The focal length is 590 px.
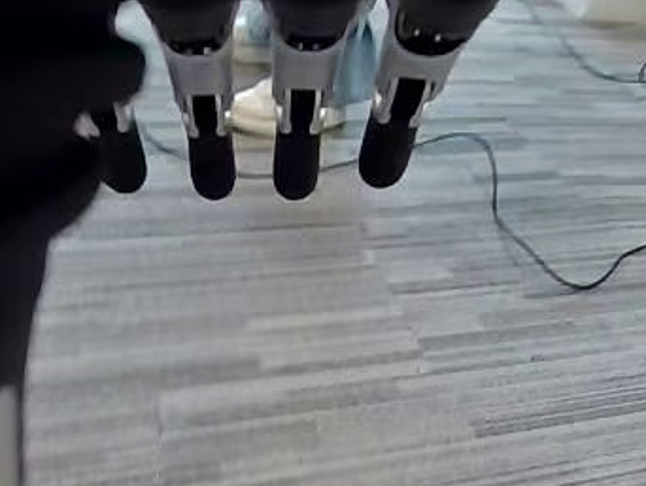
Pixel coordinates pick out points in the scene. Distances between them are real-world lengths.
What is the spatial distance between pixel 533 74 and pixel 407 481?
1.439 meters

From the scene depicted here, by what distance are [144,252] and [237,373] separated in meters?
0.278

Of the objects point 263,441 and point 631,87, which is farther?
point 631,87

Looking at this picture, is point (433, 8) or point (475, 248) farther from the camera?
point (475, 248)

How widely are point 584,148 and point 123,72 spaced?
5.194 feet

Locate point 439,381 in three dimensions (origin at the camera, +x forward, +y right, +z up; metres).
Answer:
(0.841, 0.166, -0.199)

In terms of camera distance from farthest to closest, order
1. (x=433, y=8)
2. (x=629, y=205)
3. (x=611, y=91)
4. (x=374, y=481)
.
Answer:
(x=611, y=91)
(x=629, y=205)
(x=374, y=481)
(x=433, y=8)

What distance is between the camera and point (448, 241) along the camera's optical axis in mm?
1106

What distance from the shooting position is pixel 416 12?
104 mm

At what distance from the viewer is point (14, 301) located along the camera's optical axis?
6.9 centimetres

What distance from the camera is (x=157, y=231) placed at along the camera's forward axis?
97.7cm

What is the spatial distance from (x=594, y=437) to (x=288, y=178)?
782 mm

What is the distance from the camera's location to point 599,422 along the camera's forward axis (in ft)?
2.740

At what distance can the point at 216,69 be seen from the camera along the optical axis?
16.6 centimetres

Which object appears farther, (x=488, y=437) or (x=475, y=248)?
(x=475, y=248)

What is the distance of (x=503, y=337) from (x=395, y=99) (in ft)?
2.784

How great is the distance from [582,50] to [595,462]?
1627 mm

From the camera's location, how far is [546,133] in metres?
1.535

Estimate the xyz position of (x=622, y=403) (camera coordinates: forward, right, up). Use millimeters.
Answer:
(872, 437, -237)

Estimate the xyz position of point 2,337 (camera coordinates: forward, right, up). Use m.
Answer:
(0.069, -0.039, -0.012)

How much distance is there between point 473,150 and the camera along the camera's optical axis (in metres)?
1.395

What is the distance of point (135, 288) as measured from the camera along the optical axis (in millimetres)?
870

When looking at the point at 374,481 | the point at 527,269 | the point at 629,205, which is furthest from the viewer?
the point at 629,205
